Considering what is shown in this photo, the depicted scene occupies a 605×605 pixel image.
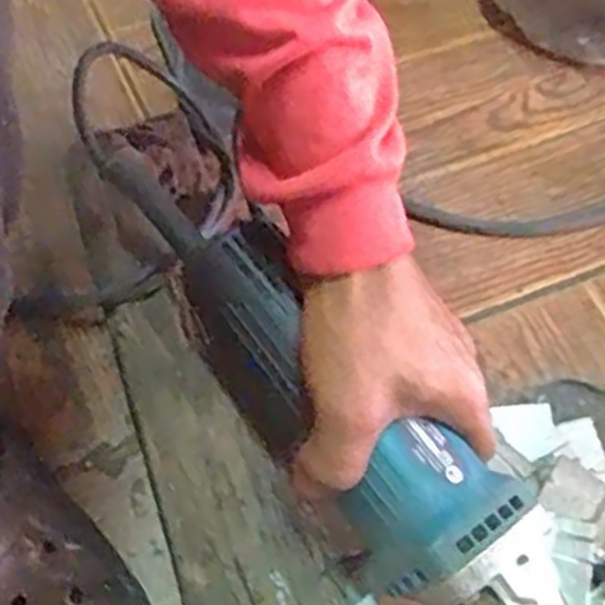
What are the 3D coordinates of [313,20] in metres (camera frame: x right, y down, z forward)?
(0.003, -0.104, 0.330)

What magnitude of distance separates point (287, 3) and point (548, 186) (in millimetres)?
324

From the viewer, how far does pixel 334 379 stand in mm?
357

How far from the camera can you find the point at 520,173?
23.92 inches

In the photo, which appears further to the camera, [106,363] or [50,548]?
[106,363]

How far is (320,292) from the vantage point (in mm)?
366

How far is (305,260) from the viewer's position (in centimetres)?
37.4

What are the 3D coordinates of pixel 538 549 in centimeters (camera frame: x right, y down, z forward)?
(9.6, 10.2, 37.2)

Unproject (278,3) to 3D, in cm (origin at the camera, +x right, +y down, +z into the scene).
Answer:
(-1.0, -11.0, 32.7)

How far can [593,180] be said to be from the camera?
608 millimetres

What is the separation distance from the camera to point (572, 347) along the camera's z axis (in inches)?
21.39

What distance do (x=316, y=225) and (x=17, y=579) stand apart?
0.671 ft

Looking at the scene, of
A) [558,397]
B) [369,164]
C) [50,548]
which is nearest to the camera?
[369,164]

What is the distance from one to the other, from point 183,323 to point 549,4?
14.16 inches

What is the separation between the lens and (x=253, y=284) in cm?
40.2

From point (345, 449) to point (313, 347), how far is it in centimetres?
4.4

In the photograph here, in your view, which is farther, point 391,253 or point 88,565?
point 88,565

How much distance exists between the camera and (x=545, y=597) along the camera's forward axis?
0.36 metres

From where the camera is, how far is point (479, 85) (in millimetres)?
645

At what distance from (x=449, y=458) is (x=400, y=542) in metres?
0.04

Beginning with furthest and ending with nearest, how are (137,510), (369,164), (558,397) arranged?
(558,397), (137,510), (369,164)
